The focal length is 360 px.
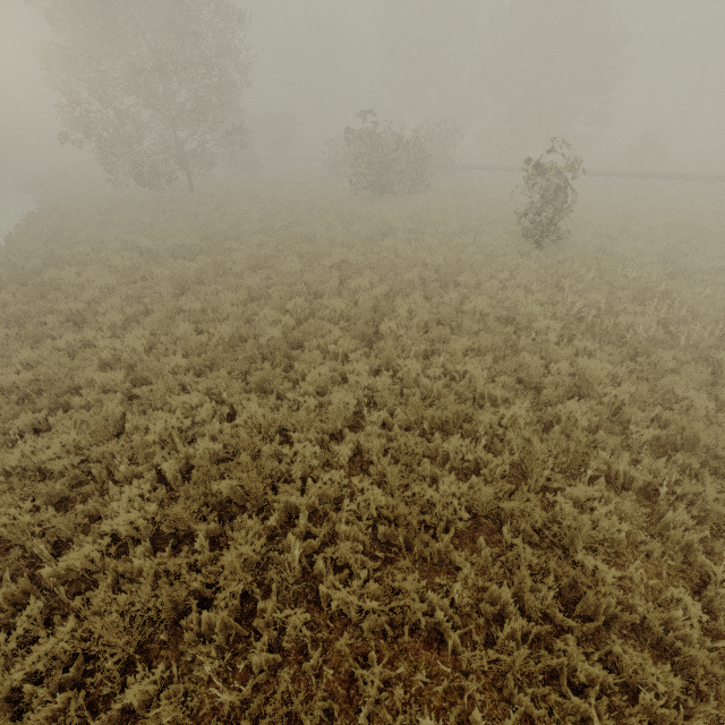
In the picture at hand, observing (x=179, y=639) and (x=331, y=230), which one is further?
(x=331, y=230)

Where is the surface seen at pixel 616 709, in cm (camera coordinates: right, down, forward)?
(226, 309, 322)

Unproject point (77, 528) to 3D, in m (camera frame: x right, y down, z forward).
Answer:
(-3.79, 2.21, 4.83)

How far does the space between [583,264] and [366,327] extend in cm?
820

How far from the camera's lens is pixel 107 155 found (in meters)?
21.0

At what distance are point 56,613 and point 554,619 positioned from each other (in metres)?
5.42

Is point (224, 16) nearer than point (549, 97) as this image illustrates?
Yes

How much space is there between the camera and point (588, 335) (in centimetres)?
773

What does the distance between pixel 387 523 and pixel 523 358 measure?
4.91m

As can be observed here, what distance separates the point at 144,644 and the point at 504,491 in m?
4.41

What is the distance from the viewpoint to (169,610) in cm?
381

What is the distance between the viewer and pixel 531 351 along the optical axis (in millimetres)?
7645

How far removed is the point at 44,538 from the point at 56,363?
4039 millimetres

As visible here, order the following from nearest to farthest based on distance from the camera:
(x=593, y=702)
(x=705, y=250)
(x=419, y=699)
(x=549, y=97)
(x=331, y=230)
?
(x=593, y=702) → (x=419, y=699) → (x=705, y=250) → (x=331, y=230) → (x=549, y=97)

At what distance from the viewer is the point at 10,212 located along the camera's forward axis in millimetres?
27344

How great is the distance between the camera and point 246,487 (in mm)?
4543

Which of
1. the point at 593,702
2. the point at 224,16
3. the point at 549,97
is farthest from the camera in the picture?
the point at 549,97

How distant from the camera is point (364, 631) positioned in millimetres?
3793

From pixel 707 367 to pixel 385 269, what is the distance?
7.99 m

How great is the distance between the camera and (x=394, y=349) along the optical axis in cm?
814

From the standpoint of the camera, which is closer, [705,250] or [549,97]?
[705,250]

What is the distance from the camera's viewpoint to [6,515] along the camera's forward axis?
4.46m
